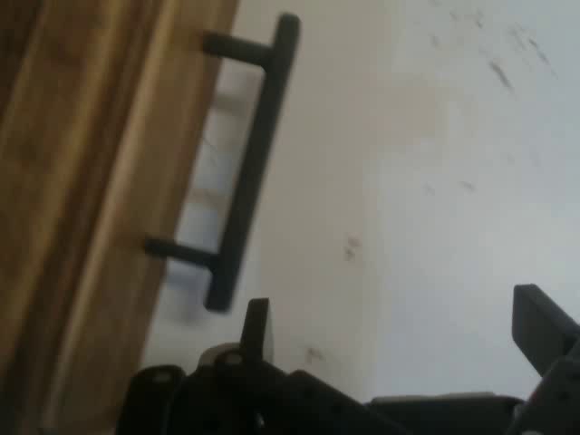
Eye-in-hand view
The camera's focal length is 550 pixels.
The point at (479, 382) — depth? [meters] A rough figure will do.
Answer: about 0.35 m
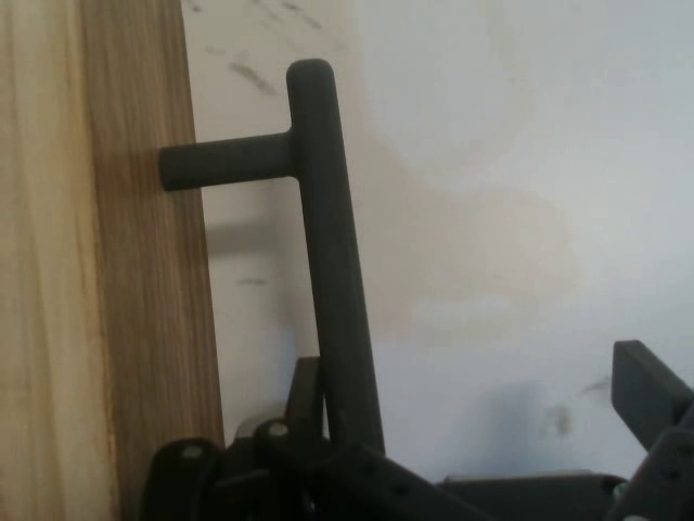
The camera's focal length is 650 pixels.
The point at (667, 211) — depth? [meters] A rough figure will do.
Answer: about 0.26 m
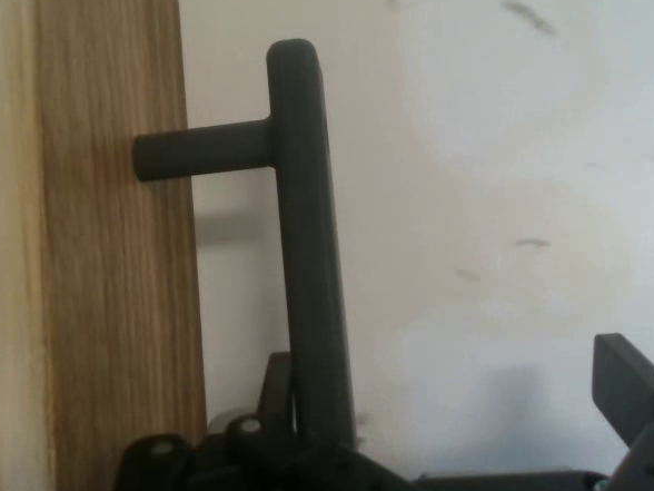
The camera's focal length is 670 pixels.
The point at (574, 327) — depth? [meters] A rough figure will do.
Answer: about 0.24 m
